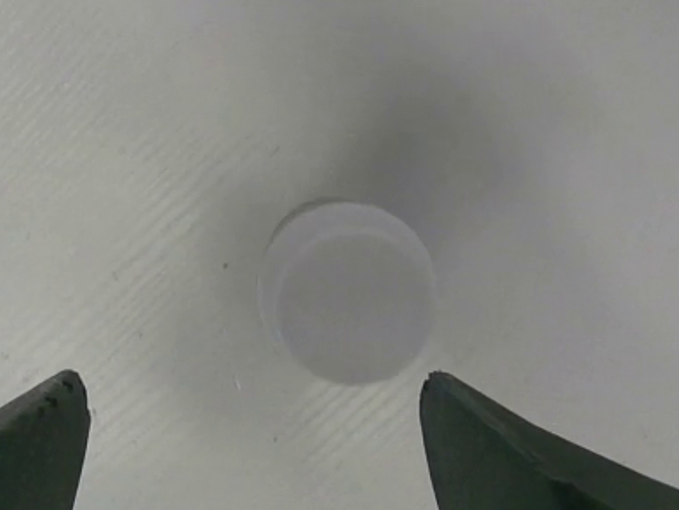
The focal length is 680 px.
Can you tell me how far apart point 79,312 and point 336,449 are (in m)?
0.112

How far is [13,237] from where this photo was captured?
24.3cm

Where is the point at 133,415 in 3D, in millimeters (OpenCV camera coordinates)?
(-80, 62, 253)

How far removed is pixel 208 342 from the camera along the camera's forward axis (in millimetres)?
252

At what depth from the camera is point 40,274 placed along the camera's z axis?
0.804ft

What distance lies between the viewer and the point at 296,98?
0.244m

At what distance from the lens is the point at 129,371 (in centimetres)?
25.1

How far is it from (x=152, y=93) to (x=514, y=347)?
0.162 meters

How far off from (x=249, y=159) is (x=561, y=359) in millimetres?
137

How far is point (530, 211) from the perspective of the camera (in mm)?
254

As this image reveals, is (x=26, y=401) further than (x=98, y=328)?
No

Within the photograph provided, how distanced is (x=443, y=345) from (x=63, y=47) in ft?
0.576

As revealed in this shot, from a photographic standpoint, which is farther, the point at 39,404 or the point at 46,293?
the point at 46,293

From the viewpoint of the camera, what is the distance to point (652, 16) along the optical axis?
0.819 ft

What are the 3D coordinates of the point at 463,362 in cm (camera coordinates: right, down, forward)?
(4.6, 4.1, 25.9)

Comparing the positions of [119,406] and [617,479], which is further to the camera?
[119,406]

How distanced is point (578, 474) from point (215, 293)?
17.7 centimetres

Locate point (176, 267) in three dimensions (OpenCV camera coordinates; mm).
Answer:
(-61, 5, 248)

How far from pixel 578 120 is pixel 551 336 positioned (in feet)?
0.255

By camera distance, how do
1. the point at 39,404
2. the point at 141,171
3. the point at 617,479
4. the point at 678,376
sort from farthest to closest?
the point at 678,376 → the point at 141,171 → the point at 39,404 → the point at 617,479

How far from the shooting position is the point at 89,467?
254mm

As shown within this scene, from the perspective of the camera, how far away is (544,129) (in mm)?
251

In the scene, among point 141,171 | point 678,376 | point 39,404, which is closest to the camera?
point 39,404
